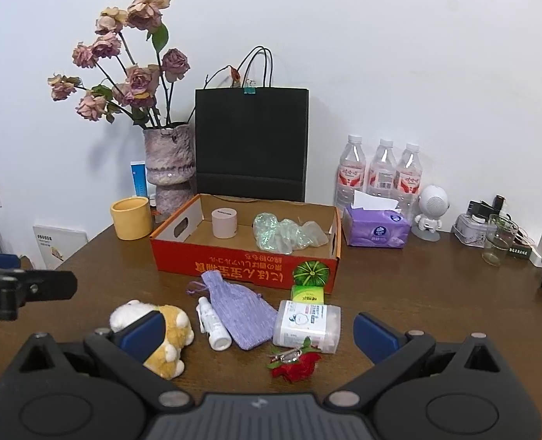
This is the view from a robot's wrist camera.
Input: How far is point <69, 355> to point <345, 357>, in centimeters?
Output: Close to 34.5 cm.
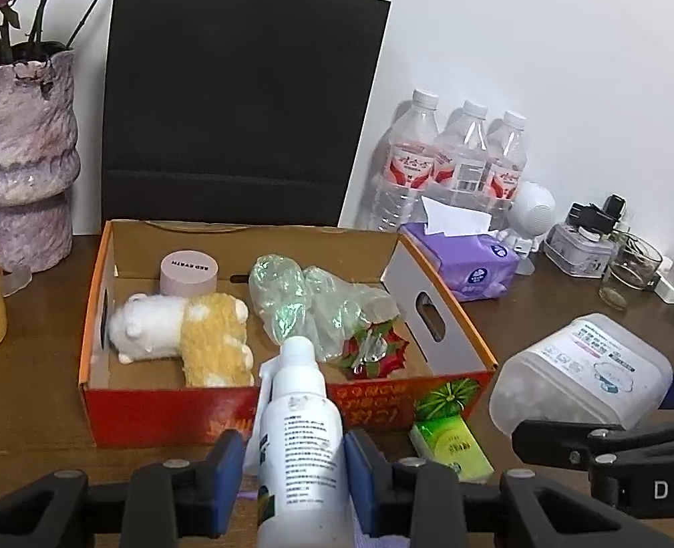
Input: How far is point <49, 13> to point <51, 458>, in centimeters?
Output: Close to 45.0 cm.
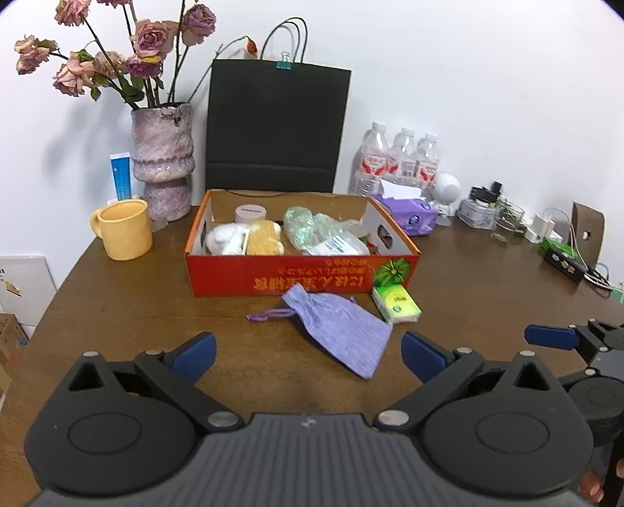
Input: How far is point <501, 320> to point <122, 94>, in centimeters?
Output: Close to 75.6 cm.
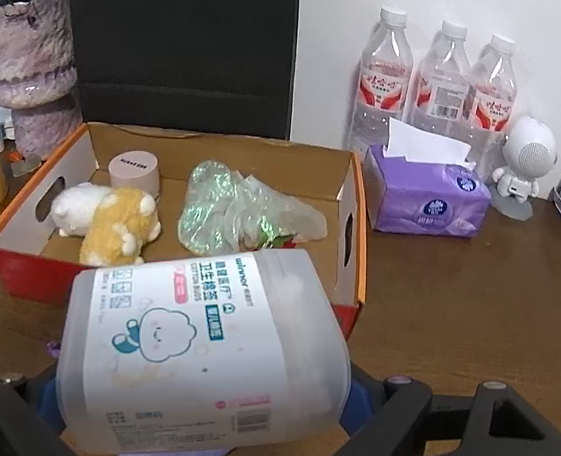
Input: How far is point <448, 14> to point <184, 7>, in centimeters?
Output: Close to 32.0 cm.
